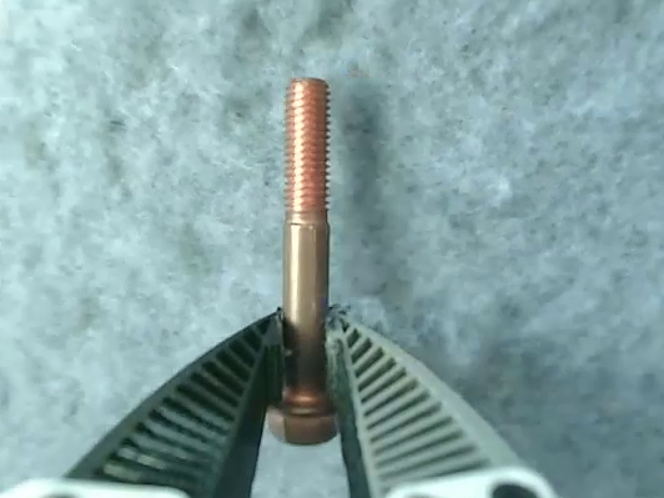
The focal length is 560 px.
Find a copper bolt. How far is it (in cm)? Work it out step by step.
Location: (305, 251)
Opposite edges: (302, 79), (302, 443)
Size in pixels = 443 - 79 = 364 px
Actual size ~ 7.6 cm
Distance = focal length * actual size / size in pixels = 560 * 7.6 / 364 = 11.7 cm
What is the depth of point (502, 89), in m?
0.118
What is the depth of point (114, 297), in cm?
15.2
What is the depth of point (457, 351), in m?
0.129
